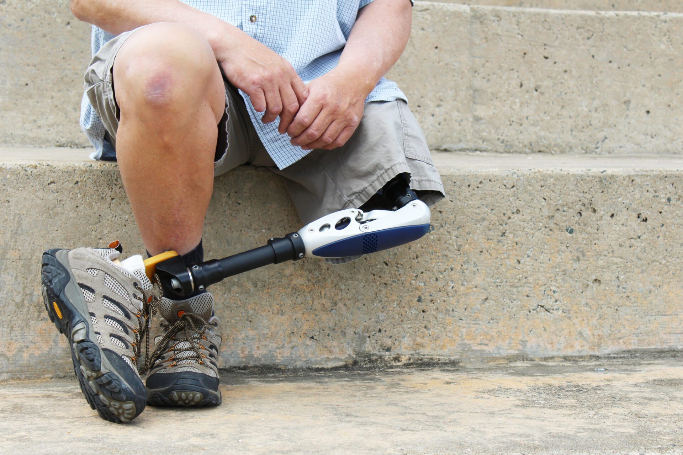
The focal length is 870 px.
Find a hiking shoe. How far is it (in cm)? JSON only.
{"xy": [101, 323], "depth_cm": 127.2}
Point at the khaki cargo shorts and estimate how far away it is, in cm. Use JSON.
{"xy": [314, 170], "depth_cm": 156.8}
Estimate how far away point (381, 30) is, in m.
1.600
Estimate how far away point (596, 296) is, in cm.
171.5
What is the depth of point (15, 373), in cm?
154.9
